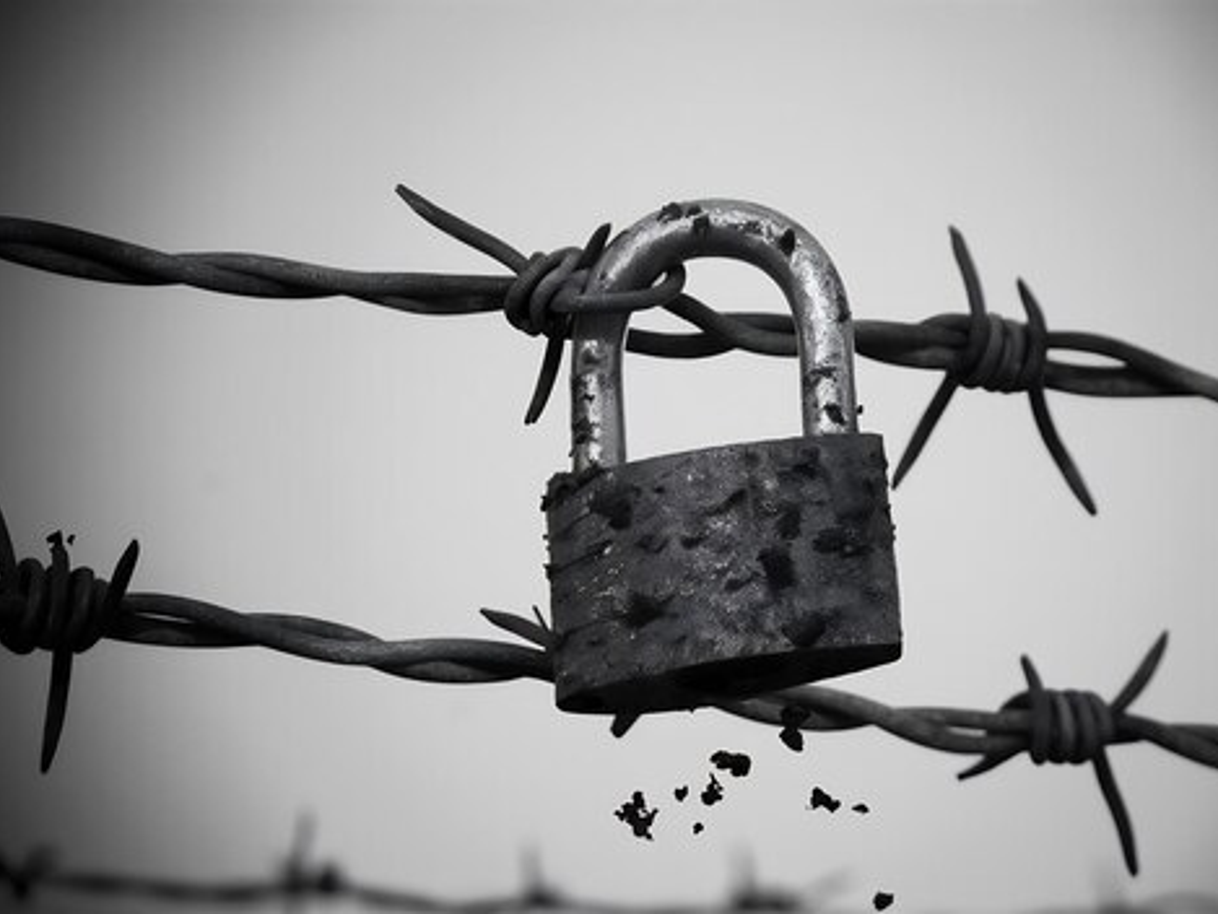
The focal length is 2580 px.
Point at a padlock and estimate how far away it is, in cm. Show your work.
Position in the image: (720, 512)
Edge pixels: (699, 704), (741, 206)
Size in the image = √((741 - 699)² + (704 - 206)²) = 500 px
Real size ≈ 5.9 cm
Distance from the camera = focal length · real size / size in the image = 2580 · 5.9 / 500 = 30.4 cm
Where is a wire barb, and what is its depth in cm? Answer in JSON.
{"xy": [50, 606], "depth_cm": 31.3}
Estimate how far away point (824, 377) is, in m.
0.316
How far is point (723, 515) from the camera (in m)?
0.300
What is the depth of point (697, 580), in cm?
29.8
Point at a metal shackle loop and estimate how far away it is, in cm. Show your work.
Position in the image: (731, 242)
Edge pixels: (572, 349), (842, 281)
Size in the image = √((842 - 572)² + (349 - 281)²) = 278 px
Real size ≈ 3.4 cm
Distance from the camera = focal length · real size / size in the image = 2580 · 3.4 / 278 = 31.6 cm
